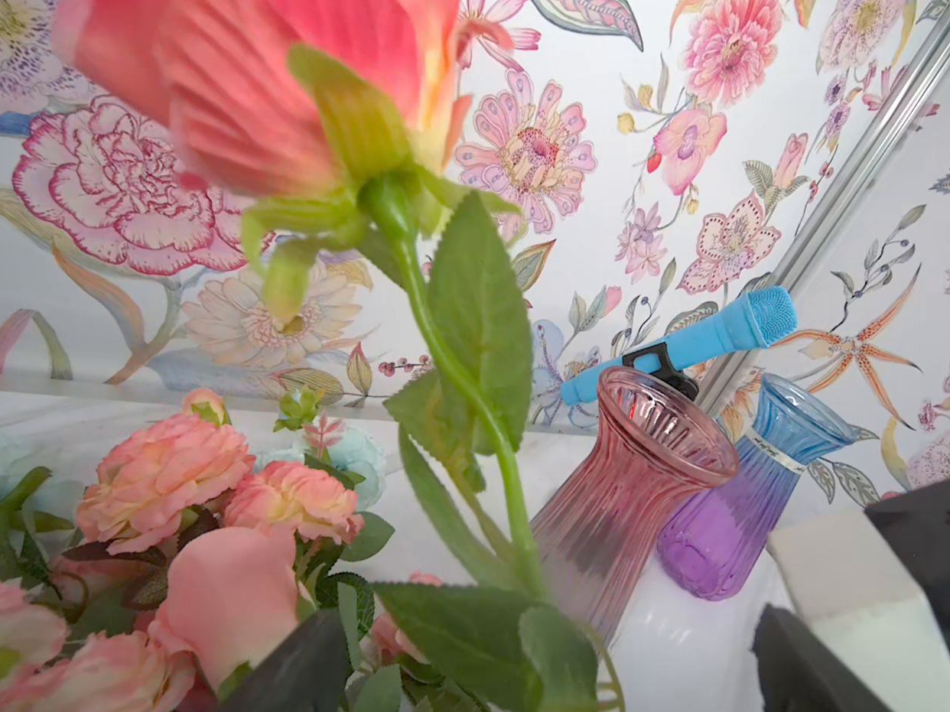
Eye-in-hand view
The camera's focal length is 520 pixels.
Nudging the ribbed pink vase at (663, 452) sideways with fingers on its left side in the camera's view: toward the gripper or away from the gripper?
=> Away from the gripper
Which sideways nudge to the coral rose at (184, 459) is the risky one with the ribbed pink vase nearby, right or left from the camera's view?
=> Right
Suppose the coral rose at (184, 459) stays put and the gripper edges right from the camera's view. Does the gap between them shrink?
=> No
